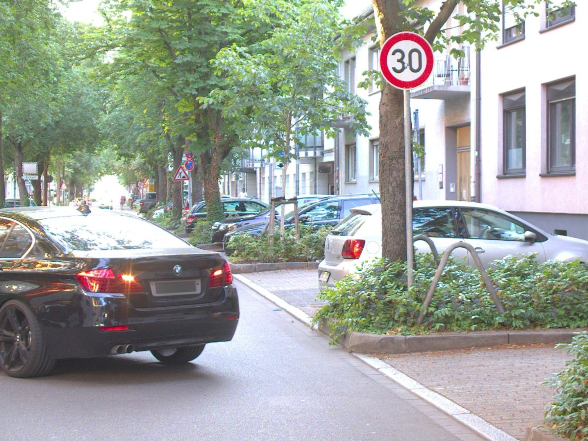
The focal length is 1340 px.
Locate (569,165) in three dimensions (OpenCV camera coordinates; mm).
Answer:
(5841, -1162, 28442)

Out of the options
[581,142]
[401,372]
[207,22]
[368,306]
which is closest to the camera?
[401,372]

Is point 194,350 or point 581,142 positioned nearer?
point 194,350

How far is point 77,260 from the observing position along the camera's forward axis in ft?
35.8

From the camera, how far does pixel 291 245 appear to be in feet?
89.9

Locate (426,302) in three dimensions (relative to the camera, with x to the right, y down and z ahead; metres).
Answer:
(1.40, 0.86, 14.16)

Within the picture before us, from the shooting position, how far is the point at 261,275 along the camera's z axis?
26.2 meters

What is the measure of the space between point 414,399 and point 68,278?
295cm

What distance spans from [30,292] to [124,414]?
205cm

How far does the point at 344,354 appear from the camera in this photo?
1353 cm

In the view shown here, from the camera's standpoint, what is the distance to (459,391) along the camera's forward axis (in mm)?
10751

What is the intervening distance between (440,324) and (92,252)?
404 cm

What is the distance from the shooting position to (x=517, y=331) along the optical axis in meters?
13.6

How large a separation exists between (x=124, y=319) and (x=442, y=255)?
6648mm

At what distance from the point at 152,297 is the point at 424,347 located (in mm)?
3255

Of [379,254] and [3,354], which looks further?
[379,254]

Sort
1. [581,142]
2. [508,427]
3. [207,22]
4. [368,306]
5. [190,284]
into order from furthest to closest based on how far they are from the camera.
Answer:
[207,22] → [581,142] → [368,306] → [190,284] → [508,427]

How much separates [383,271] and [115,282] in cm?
435

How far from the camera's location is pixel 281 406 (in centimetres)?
994

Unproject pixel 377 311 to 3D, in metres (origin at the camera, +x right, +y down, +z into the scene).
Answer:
(0.88, 0.96, 14.27)

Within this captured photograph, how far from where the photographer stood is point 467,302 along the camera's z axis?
45.1 ft

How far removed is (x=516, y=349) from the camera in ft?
43.0

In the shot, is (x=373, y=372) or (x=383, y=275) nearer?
(x=373, y=372)
